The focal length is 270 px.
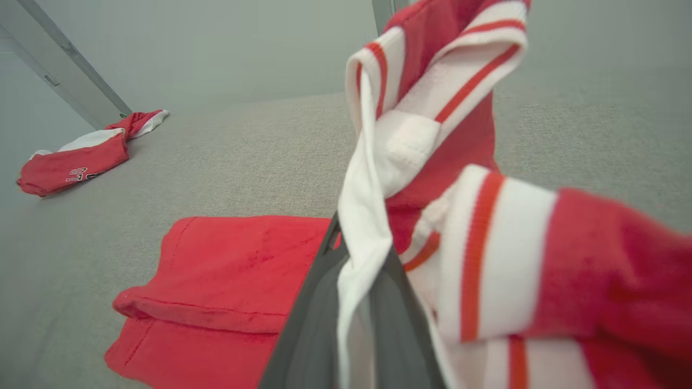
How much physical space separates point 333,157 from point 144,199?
9.87 inches

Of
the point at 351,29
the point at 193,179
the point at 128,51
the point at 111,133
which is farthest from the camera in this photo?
the point at 128,51

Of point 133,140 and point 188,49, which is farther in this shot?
point 188,49

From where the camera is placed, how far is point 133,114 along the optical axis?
470mm

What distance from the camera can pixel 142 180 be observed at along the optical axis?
0.36 metres

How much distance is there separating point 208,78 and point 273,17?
0.28m

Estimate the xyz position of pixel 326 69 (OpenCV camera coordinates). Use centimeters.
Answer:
(-4.7, -30.0, 64.1)

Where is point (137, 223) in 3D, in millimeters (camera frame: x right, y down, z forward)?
(-243, 36, 304)

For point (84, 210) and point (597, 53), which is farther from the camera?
point (597, 53)

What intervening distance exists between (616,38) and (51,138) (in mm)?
1352

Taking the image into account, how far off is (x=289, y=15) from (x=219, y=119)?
30.8 centimetres

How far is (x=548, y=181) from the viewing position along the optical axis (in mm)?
210

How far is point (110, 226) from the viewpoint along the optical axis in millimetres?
317

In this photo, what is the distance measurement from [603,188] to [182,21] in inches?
32.63

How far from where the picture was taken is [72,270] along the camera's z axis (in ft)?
0.94

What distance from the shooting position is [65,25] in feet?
2.23

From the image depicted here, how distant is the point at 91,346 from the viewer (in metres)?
0.22

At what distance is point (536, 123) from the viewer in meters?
0.26

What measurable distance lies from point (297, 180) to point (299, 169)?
1.6 centimetres

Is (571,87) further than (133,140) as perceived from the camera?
No

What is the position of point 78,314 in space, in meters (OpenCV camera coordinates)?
(-0.262, 0.118, 0.247)

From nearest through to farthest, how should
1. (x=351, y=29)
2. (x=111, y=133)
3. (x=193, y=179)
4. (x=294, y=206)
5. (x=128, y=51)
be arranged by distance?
1. (x=294, y=206)
2. (x=193, y=179)
3. (x=111, y=133)
4. (x=351, y=29)
5. (x=128, y=51)

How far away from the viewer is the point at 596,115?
0.812 feet
